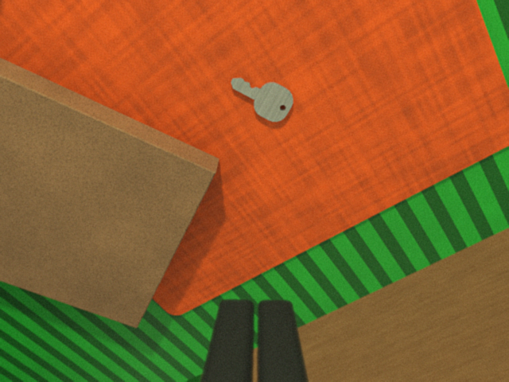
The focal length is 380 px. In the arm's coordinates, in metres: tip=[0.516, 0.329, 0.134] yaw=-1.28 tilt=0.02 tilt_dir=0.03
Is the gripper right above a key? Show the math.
Key: at (266, 99)
Where the gripper would land: (258, 107)
Gap right in the image ≈ 0.005 m
Gap up in the image ≈ 0.006 m
Image right, in the arm's axes = (cos(yaw), sin(yaw)) = (cos(-1.28), sin(-1.28)) = (0.287, -0.958)
Image up, in the arm's axes = (-sin(yaw), cos(yaw)) = (0.958, 0.287)
Move = gap right * image right + gap up * image up = 0.005 * (0.287, -0.958) + 0.006 * (0.958, 0.287) = (0.007, -0.003) m
Goal = tip + move = (0.516, 0.329) + (0.007, -0.003) = (0.523, 0.326) m
Length of the move = sqrt(0.007^2 + (-0.003)^2) = 0.008 m
Lined up (within 0.02 m)? 0.008 < 0.02, so yes
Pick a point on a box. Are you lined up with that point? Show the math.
Box: at (90, 197)
Where the gripper would land: (258, 107)
Gap right in the image ≈ -0.116 m
Gap up in the image ≈ -0.057 m
Image right, in the arm's axes = (cos(yaw), sin(yaw)) = (cos(-1.28), sin(-1.28)) = (0.287, -0.958)
Image up, in the arm's axes = (-sin(yaw), cos(yaw)) = (0.958, 0.287)
Move = gap right * image right + gap up * image up = -0.116 * (0.287, -0.958) + (-0.057) * (0.958, 0.287) = (-0.088, 0.095) m
Goal = tip + move = (0.516, 0.329) + (-0.088, 0.095) = (0.428, 0.424) m
Length of the move = sqrt((-0.088)^2 + 0.095^2) = 0.129 m
Lined up (within 0.02 m)? 0.129 >= 0.02, so no
